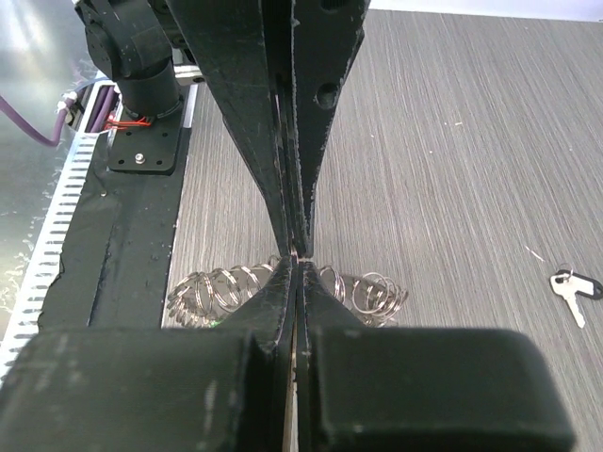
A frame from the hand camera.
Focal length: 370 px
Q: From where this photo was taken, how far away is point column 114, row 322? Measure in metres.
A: 0.322 metres
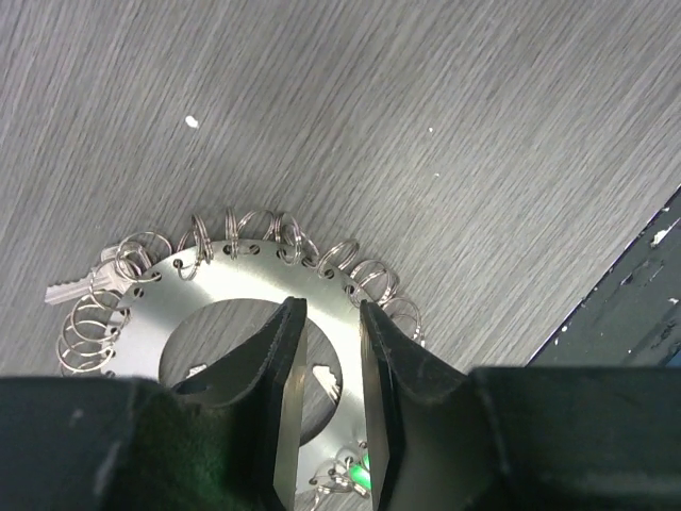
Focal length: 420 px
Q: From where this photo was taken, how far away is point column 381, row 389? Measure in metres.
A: 0.078 metres
